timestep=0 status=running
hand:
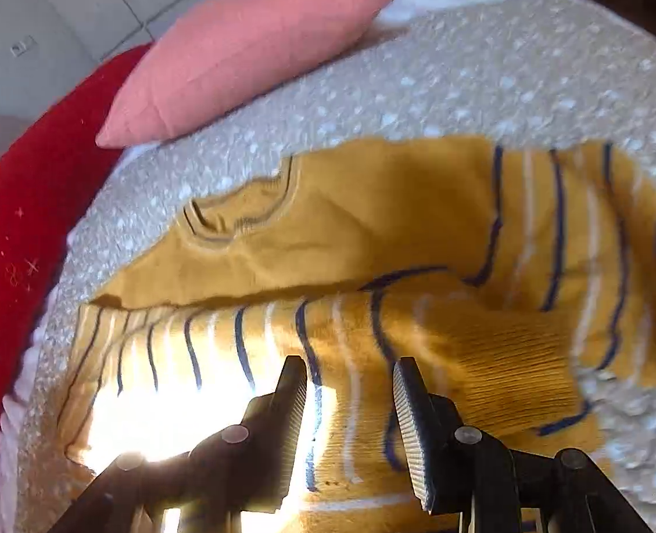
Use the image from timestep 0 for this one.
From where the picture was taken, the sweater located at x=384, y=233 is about 20.2 cm away.
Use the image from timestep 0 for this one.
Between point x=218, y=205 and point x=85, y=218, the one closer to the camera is point x=218, y=205.
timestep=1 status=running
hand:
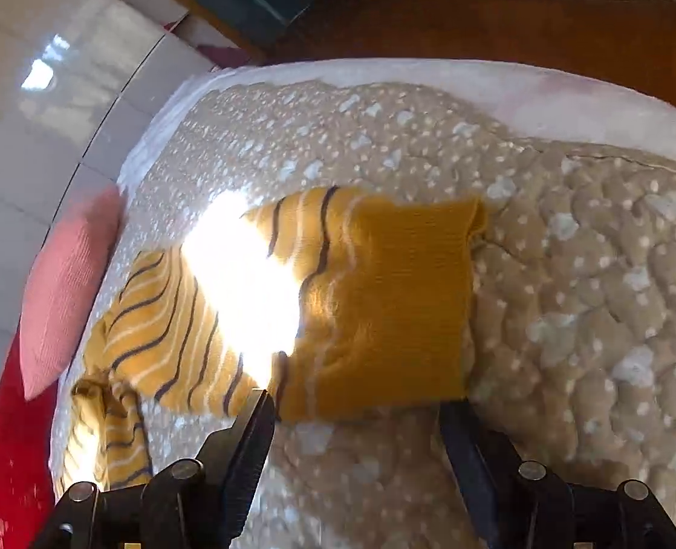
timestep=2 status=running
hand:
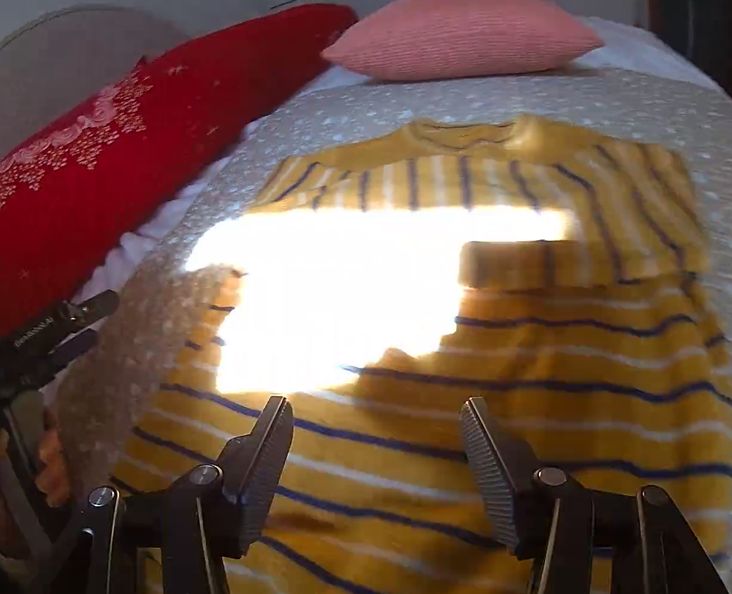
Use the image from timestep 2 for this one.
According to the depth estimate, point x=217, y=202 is 40.8 cm from the camera.
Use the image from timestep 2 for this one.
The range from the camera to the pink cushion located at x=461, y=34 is 41.9 cm.
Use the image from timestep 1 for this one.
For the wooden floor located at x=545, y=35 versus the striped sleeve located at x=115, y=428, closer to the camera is the striped sleeve.
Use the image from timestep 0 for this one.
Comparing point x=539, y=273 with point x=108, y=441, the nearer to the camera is point x=539, y=273.
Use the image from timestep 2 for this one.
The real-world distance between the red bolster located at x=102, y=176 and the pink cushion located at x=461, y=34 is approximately 53.6 cm.
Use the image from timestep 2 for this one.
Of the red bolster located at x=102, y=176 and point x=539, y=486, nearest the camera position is point x=539, y=486.
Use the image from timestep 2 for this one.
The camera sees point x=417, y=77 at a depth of 51.3 cm.
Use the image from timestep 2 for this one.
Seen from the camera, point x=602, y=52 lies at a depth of 48.7 cm.
